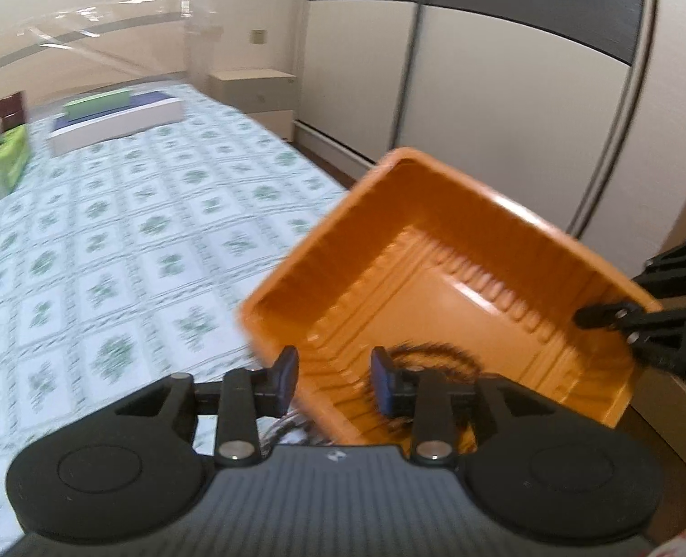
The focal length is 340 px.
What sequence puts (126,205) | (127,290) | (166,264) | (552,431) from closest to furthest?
(552,431), (127,290), (166,264), (126,205)

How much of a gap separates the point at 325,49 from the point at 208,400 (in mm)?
1950

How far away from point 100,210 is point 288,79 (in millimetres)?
1484

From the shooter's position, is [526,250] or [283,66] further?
[283,66]

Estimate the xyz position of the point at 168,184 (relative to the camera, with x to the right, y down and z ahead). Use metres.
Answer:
(-0.283, -0.151, 0.479)

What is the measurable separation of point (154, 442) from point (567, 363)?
28.0 centimetres

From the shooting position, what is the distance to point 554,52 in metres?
0.721

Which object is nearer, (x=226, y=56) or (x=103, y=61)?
(x=103, y=61)

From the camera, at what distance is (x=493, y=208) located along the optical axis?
0.243 m

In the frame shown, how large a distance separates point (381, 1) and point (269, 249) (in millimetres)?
1445

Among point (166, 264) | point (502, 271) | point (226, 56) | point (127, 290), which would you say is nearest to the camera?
point (502, 271)

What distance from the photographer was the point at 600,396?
0.569 ft

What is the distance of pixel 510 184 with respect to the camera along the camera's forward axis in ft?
3.523

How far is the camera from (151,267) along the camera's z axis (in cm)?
34.1

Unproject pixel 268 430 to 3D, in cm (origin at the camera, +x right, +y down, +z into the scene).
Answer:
(-5.6, 11.5, 23.1)

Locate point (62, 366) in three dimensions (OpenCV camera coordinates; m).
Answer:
(-0.262, 0.085, 0.227)

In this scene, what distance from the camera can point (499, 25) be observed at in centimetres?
82.0

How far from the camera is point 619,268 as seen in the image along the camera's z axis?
0.816 metres

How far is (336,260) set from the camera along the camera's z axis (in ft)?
0.962

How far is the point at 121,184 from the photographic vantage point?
0.469 metres

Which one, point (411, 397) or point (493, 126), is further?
point (493, 126)

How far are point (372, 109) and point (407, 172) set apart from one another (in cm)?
137.4

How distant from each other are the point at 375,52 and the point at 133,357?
1564 mm
